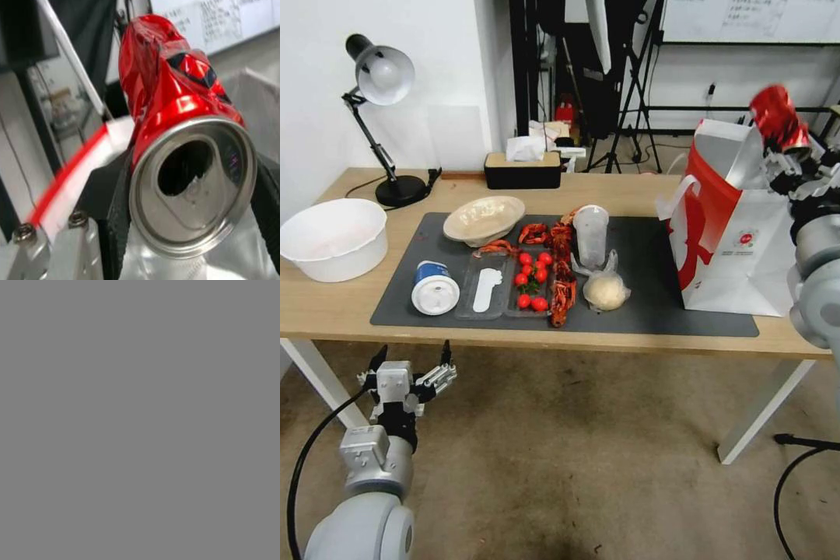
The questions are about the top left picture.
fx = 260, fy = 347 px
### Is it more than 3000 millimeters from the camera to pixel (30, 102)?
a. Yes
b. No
b.

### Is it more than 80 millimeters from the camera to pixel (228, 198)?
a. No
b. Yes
b.

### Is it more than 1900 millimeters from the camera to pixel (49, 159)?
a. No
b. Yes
a.

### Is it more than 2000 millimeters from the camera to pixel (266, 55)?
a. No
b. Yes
b.

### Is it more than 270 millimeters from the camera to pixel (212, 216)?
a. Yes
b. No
b.

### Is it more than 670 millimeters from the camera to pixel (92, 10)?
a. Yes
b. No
a.

